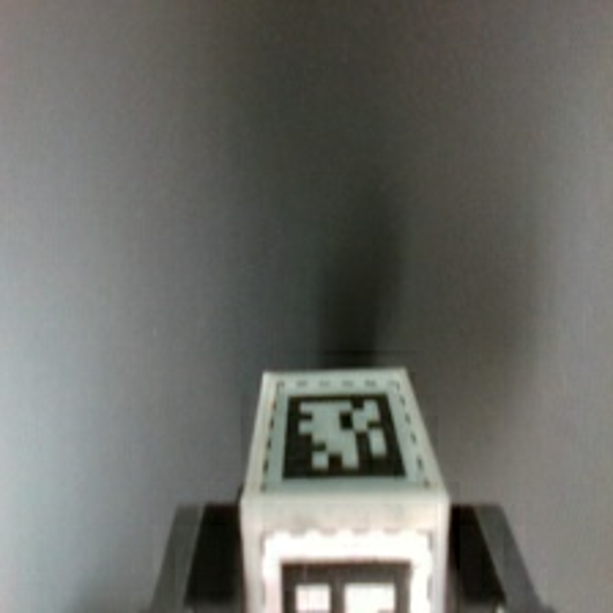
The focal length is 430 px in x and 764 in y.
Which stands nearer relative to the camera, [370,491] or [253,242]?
[370,491]

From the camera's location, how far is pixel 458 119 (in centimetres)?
9.5

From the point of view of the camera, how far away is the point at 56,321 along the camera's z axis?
0.105 meters

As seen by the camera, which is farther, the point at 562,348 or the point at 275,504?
the point at 562,348

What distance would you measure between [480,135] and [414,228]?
1.8 centimetres

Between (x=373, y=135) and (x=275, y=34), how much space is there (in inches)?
0.98

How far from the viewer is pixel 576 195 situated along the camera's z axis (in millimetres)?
98

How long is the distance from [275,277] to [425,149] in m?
0.038

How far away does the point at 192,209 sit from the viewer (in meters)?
0.100

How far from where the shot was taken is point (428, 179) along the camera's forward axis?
3.84 inches

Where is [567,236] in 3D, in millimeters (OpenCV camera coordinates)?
(59, -8, 99)

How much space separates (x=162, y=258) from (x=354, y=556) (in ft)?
0.204

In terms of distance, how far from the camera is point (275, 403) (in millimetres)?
81

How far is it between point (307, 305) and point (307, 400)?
24 millimetres

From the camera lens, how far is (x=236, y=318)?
4.09 inches

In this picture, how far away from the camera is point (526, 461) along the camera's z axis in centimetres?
10.8

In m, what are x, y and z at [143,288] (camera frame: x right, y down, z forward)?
(-0.040, -0.002, 0.103)

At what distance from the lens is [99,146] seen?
0.098 meters

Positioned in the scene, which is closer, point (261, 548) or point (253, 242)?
point (261, 548)

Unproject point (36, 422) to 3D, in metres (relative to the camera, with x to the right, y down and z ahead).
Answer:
(-0.069, 0.017, 0.109)
